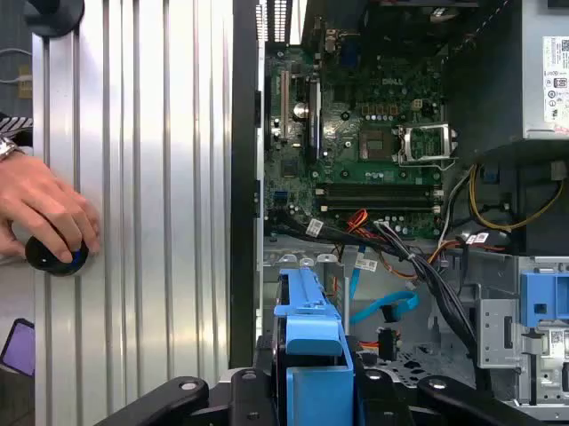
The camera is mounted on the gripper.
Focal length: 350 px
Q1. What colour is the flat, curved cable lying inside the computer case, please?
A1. Bright blue

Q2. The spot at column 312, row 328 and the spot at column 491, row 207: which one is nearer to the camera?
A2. spot at column 312, row 328

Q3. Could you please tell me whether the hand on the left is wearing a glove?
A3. No, the hand is bare.

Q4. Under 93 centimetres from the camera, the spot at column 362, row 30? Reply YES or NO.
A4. YES

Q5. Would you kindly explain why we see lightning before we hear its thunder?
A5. Light travels much faster through air than sound does.

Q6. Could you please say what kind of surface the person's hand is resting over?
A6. A ribbed, silvery metal surface

